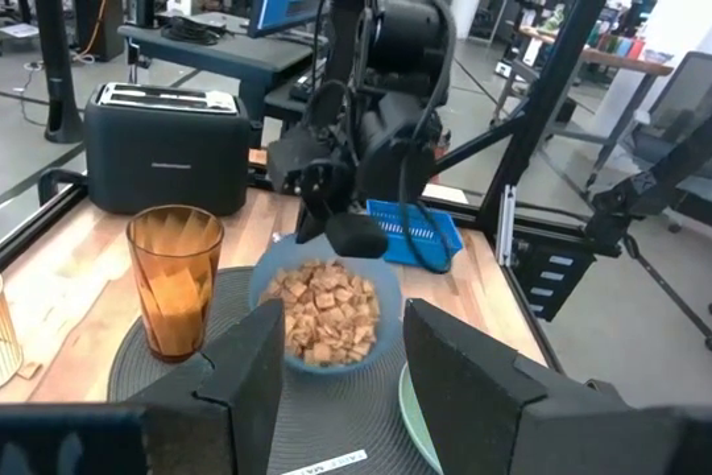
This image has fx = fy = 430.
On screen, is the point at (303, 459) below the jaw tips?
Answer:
Yes
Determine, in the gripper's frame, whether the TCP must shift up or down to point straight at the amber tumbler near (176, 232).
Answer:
Down
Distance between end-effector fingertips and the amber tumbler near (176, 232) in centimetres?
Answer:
Approximately 36.7 centimeters
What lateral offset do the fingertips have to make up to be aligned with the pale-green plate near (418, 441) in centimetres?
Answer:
Right by 9.7 centimeters
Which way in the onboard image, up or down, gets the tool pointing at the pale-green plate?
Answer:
Down
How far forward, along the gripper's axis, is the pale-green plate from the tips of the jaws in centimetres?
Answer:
Approximately 22.3 centimeters
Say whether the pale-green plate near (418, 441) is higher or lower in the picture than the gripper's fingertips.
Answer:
Lower
